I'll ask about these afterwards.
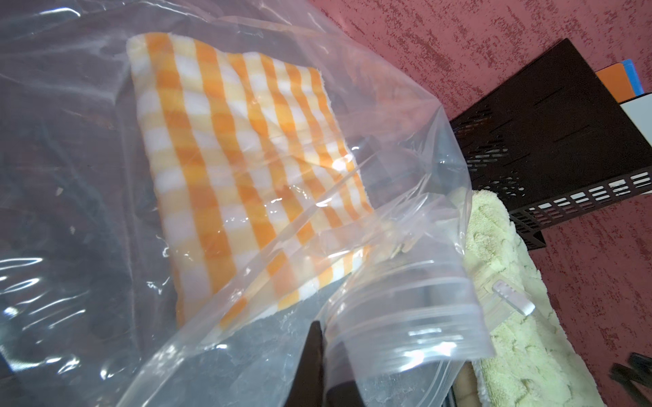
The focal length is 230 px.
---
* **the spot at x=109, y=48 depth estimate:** 216 millimeters.
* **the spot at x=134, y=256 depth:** 175 millimeters.
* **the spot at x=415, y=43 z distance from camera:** 436 millimeters.
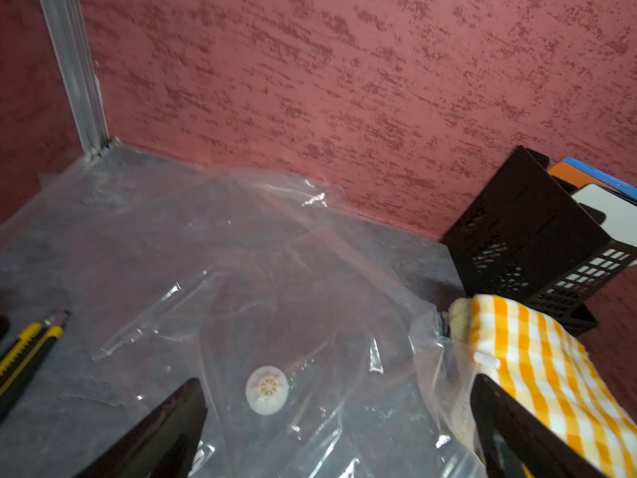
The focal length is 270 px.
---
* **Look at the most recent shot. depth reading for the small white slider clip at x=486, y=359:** 365 millimeters.
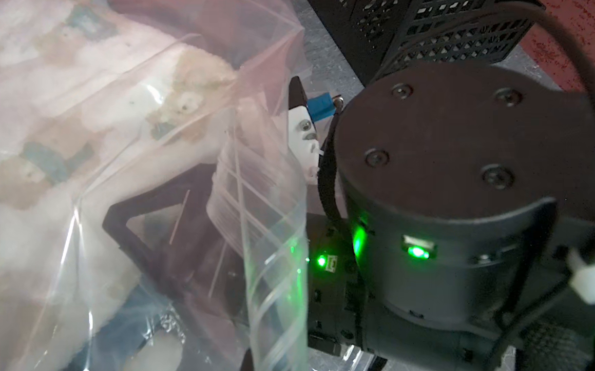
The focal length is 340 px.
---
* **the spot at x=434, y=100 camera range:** 100 millimeters.
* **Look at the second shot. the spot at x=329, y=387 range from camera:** 386 millimeters.
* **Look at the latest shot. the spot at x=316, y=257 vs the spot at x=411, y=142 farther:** The spot at x=316, y=257.
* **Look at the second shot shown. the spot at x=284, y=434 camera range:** 335 millimeters.
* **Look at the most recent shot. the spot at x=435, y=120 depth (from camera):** 96 millimeters.
